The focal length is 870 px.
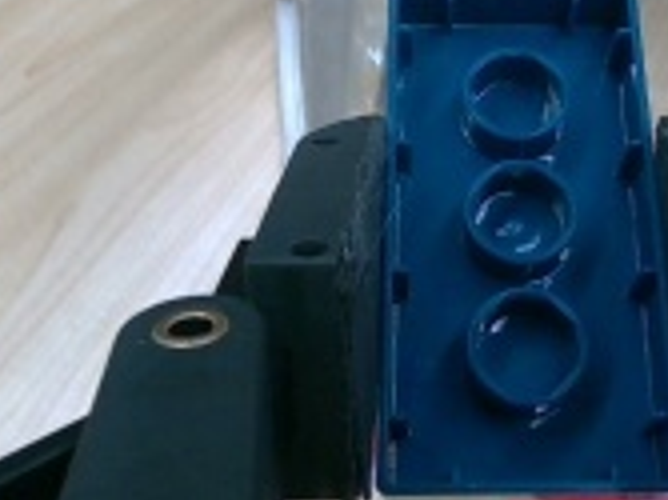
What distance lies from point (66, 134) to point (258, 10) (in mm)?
100

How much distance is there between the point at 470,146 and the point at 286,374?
0.168 feet

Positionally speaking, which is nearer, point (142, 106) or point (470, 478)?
point (470, 478)

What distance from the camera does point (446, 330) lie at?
0.105 meters

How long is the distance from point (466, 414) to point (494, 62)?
49mm

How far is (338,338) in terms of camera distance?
0.081 m

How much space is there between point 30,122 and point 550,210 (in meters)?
0.295

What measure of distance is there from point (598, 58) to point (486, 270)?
1.67 inches

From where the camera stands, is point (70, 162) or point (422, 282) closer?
point (422, 282)

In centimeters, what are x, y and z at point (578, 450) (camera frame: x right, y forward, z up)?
(2.8, 9.8, -2.3)

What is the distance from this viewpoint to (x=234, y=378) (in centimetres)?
7.0

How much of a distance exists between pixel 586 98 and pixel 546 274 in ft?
0.105

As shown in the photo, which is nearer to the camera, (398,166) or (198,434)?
(198,434)

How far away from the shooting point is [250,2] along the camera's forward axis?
398mm

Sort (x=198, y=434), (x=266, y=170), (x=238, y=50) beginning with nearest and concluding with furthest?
1. (x=198, y=434)
2. (x=266, y=170)
3. (x=238, y=50)

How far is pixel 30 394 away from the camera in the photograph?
296mm

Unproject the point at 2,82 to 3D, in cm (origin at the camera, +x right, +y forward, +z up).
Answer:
(-13.3, 37.7, 6.9)

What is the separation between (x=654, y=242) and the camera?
104 mm

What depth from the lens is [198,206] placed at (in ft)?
1.098

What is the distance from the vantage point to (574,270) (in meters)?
0.109

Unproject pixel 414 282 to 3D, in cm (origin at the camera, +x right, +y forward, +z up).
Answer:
(1.0, 10.8, -0.4)

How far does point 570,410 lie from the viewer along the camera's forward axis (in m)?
0.100

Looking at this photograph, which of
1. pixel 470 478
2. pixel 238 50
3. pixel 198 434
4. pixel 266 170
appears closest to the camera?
pixel 198 434
